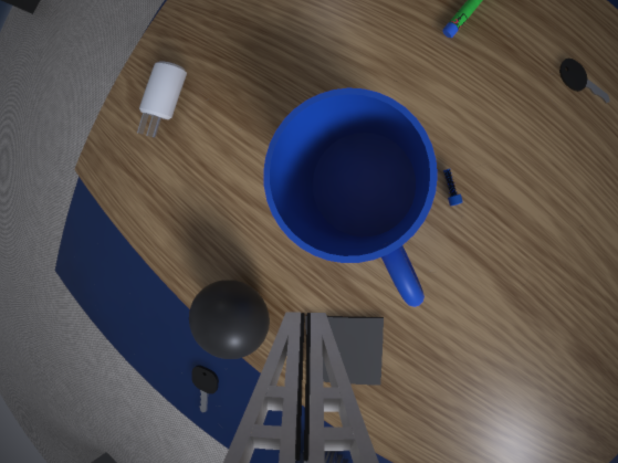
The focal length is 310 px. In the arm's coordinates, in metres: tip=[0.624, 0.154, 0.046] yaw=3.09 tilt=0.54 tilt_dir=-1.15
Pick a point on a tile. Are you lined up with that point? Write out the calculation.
Tile: pixel (358, 347)
Going straight down, the gripper lands at: (354, 254)
Error right in the picture ≈ 0.008 m
Error up in the picture ≈ -0.068 m
Picture right, in the arm's axes = (cos(yaw), sin(yaw)) = (cos(3.09), sin(3.09)) = (-0.999, 0.052)
Picture up, in the arm's axes = (-sin(yaw), cos(yaw)) = (-0.052, -0.999)
Move = error right * picture right + error up * picture up = 0.008 * (-0.999, 0.052) + (-0.068) * (-0.052, -0.999) = (-0.004, 0.068) m
Goal = tip + move = (0.624, 0.154) + (-0.004, 0.068) = (0.620, 0.222) m
Length of the move = sqrt((-0.004)^2 + 0.068^2) = 0.068 m
Lined up (within 0.02 m)? 0.068 >= 0.02, so no
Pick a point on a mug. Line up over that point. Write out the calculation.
Mug: pixel (353, 180)
Going straight down, the gripper lands at: (354, 254)
Error right in the picture ≈ -0.002 m
Error up in the picture ≈ 0.050 m
Picture right, in the arm's axes = (cos(yaw), sin(yaw)) = (cos(3.09), sin(3.09)) = (-0.999, 0.052)
Picture up, in the arm's axes = (-sin(yaw), cos(yaw)) = (-0.052, -0.999)
Move = error right * picture right + error up * picture up = -0.002 * (-0.999, 0.052) + 0.050 * (-0.052, -0.999) = (-0.001, -0.050) m
Goal = tip + move = (0.624, 0.154) + (-0.001, -0.050) = (0.623, 0.104) m
Length of the move = sqrt((-0.001)^2 + (-0.050)^2) = 0.050 m
Lined up before the move (within 0.02 m)? 0.050 >= 0.02, so no
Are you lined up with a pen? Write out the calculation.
Pen: pixel (471, 4)
Going straight down, the gripper lands at: (354, 254)
Error right in the picture ≈ 0.091 m
Error up in the picture ≈ 0.182 m
Picture right, in the arm's axes = (cos(yaw), sin(yaw)) = (cos(3.09), sin(3.09)) = (-0.999, 0.052)
Picture up, in the arm's axes = (-sin(yaw), cos(yaw)) = (-0.052, -0.999)
Move = error right * picture right + error up * picture up = 0.091 * (-0.999, 0.052) + 0.182 * (-0.052, -0.999) = (-0.100, -0.177) m
Goal = tip + move = (0.624, 0.154) + (-0.100, -0.177) = (0.524, -0.023) m
Length of the move = sqrt((-0.100)^2 + (-0.177)^2) = 0.203 m
Lined up (within 0.02 m)? 0.203 >= 0.02, so no
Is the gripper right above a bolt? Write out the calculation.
Bolt: pixel (452, 189)
Going straight down, the gripper lands at: (354, 254)
Error right in the picture ≈ 0.064 m
Error up in the picture ≈ 0.044 m
Picture right, in the arm's axes = (cos(yaw), sin(yaw)) = (cos(3.09), sin(3.09)) = (-0.999, 0.052)
Picture up, in the arm's axes = (-sin(yaw), cos(yaw)) = (-0.052, -0.999)
Move = error right * picture right + error up * picture up = 0.064 * (-0.999, 0.052) + 0.044 * (-0.052, -0.999) = (-0.066, -0.041) m
Goal = tip + move = (0.624, 0.154) + (-0.066, -0.041) = (0.558, 0.113) m
Length of the move = sqrt((-0.066)^2 + (-0.041)^2) = 0.078 m
Lined up (within 0.02 m)? 0.078 >= 0.02, so no
